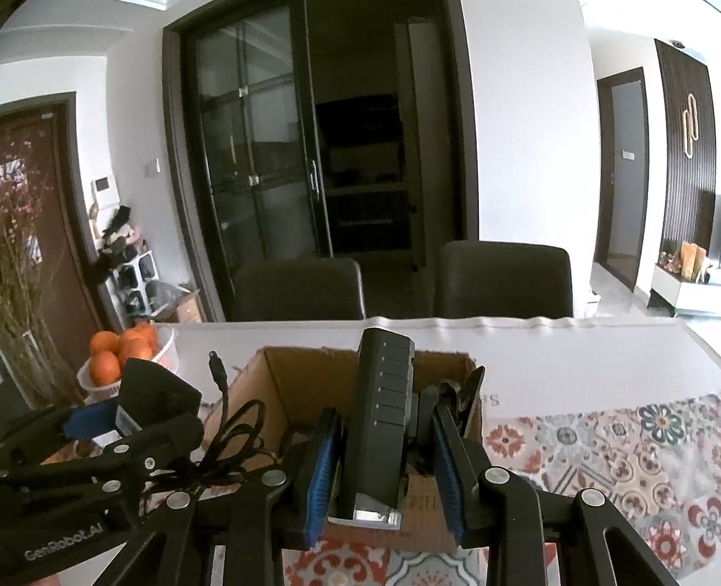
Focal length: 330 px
- Is it the case that the spot at pixel (635, 258) is closer to the camera than the open cardboard box at (283, 385)?
A. No
B. Yes
- A. No
- Along the viewing direction, how far away is the spot at pixel (528, 436)?
A. 0.4 m
B. 0.7 m
C. 0.5 m
- A. 0.4 m
- I'm trying to tell which is farther from the camera, the spot at pixel (103, 292) or the spot at pixel (315, 306).
A. the spot at pixel (103, 292)
B. the spot at pixel (315, 306)
- A. the spot at pixel (103, 292)
- Along the viewing direction, how far away is the spot at pixel (579, 255)?
A. 1.3 m
B. 0.8 m
- A. 1.3 m
